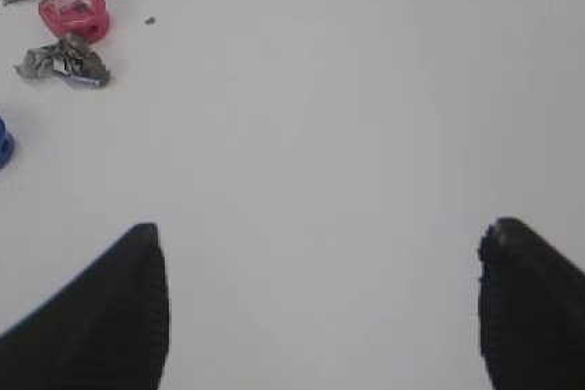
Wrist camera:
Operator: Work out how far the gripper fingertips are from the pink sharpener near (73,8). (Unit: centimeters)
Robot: around 35.5 centimeters
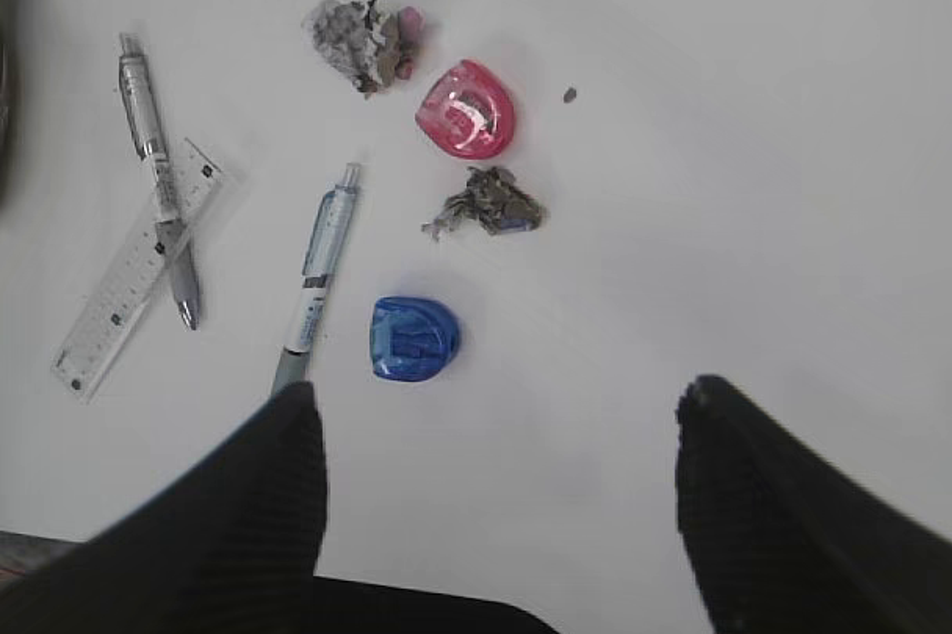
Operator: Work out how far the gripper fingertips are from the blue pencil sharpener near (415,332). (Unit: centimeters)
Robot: around 23.0 centimeters
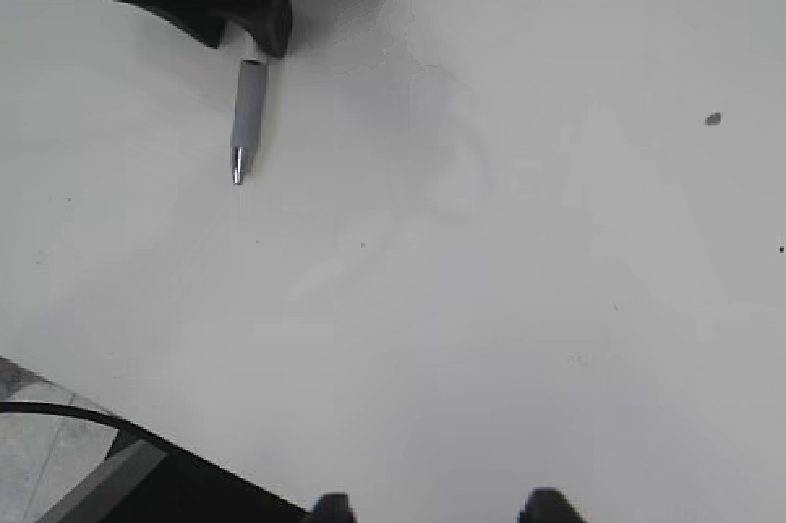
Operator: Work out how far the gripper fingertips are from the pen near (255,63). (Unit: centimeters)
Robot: around 30.3 centimeters
